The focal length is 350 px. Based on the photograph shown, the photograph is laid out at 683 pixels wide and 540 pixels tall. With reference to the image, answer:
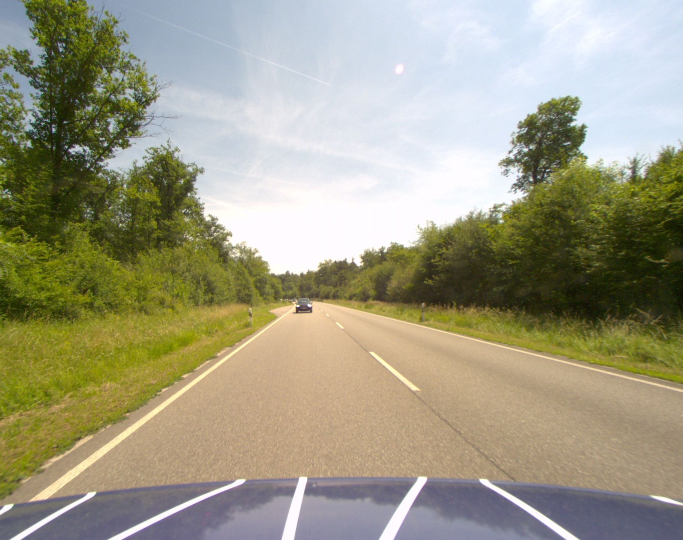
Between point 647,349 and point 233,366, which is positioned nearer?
point 233,366

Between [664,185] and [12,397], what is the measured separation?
21.8 m

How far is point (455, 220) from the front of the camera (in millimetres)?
33938

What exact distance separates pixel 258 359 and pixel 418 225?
4323 centimetres

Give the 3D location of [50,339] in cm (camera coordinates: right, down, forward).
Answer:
(-845, 199, 919)

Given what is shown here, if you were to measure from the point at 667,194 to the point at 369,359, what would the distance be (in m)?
12.3

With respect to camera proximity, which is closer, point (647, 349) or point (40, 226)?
point (647, 349)

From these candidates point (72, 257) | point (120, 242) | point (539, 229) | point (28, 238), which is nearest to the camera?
point (28, 238)

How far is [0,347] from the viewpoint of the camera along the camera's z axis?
637cm

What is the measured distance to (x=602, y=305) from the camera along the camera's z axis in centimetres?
1646

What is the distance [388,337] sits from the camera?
14.0m

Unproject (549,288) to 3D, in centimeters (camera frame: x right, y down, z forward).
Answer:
(994, 104, 1844)

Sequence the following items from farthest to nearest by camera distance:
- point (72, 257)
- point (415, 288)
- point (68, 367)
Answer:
point (415, 288) → point (72, 257) → point (68, 367)

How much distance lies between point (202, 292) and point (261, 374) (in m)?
21.5

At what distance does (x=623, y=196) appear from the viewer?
15.0 meters

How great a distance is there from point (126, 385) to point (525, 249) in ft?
72.8

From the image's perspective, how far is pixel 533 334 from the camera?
44.7 feet

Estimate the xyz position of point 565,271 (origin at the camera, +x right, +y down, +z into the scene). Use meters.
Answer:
(10.79, 0.22, 18.69)

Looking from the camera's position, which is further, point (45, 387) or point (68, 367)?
point (68, 367)

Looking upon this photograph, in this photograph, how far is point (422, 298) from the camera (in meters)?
36.9

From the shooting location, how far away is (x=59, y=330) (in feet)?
34.0

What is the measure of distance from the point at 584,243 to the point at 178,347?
17.9 m

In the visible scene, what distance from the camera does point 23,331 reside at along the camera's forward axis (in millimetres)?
8924
